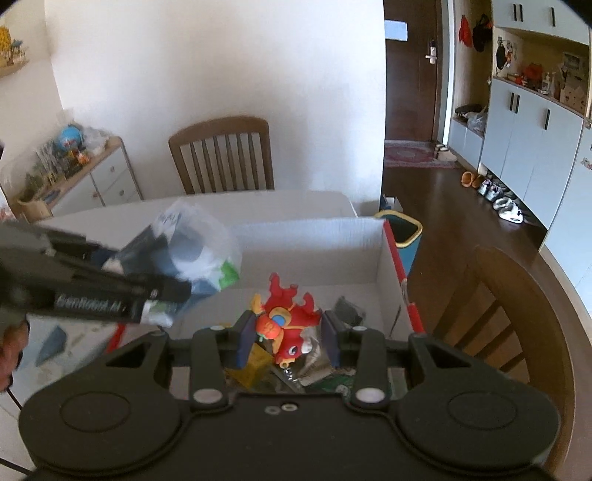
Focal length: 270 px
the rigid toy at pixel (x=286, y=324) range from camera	13.8 cm
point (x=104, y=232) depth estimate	54.8 cm
